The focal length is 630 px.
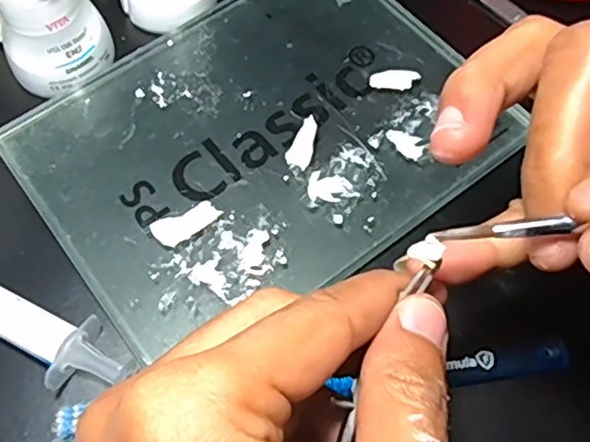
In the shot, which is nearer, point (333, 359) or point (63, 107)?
point (333, 359)

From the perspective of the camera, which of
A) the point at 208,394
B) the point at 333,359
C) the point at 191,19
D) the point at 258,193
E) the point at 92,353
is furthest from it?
the point at 191,19

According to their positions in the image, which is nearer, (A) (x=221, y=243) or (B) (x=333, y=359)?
(B) (x=333, y=359)

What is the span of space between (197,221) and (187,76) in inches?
3.01

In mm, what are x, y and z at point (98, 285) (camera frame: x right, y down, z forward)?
(-81, 26, 252)

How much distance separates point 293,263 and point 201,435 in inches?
5.54

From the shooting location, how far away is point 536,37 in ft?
0.56

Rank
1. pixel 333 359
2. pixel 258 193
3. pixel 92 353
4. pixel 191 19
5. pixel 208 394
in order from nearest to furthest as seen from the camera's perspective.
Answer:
pixel 208 394 → pixel 333 359 → pixel 92 353 → pixel 258 193 → pixel 191 19

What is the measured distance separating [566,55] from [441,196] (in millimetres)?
122

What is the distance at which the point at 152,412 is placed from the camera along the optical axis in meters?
0.12

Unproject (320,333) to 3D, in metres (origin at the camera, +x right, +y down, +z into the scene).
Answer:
(0.006, 0.025, 0.141)

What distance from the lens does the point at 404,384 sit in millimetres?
144

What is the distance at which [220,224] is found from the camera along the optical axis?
0.26 m

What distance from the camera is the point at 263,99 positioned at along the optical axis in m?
0.29

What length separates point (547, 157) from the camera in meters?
0.16

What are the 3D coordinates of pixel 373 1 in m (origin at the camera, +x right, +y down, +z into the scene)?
(0.040, -0.112, 0.322)

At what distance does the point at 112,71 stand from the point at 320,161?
0.11m

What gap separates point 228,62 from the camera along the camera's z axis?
299 mm

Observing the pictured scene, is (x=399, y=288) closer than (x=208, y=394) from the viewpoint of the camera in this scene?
No

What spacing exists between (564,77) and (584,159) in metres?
0.02

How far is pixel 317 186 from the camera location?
268 mm

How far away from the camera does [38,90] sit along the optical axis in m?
0.29

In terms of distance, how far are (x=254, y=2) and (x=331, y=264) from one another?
14.8 cm
